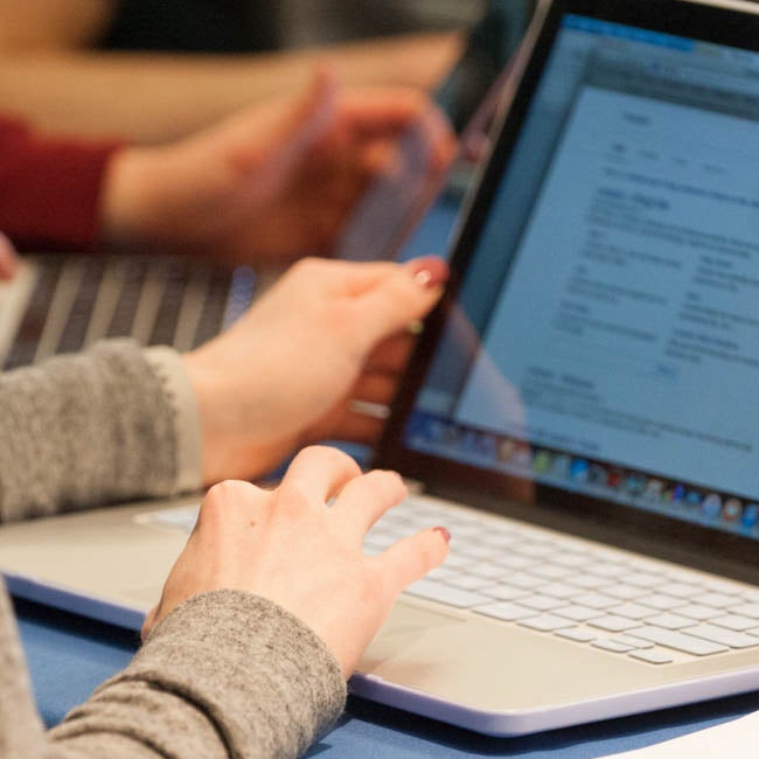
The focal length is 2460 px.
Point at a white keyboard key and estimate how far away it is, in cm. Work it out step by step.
Location: (677, 641)
Edges: (628, 632), (724, 649)
Size in pixels = √((724 − 628)² + (649 − 632)²) = 97 px
True size ≈ 3.1 cm
Depth = focal length × true size / size in pixels = 2460 × 3.1 / 97 = 78.6 cm
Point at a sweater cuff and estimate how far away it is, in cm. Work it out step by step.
Location: (181, 417)
Edges: (167, 347), (195, 488)
Size in pixels = √((195 − 167)² + (488 − 347)²) = 144 px
True size ≈ 5.5 cm
Depth = focal length × true size / size in pixels = 2460 × 5.5 / 144 = 94.0 cm
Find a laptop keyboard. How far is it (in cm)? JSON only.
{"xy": [591, 589], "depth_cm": 83.5}
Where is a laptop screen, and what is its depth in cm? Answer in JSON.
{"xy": [757, 294], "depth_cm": 87.2}
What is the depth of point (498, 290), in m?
0.937
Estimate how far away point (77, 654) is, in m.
0.815
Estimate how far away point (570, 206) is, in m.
0.921
